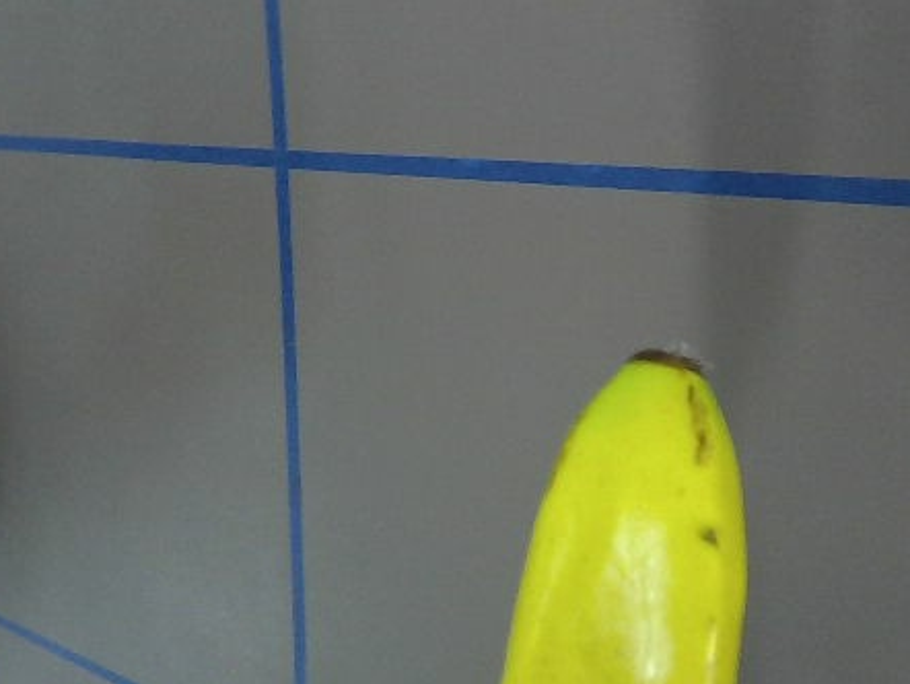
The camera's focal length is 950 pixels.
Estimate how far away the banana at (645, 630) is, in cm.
14.5
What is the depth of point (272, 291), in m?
0.549
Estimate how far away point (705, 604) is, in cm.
14.2
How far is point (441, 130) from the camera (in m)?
0.465
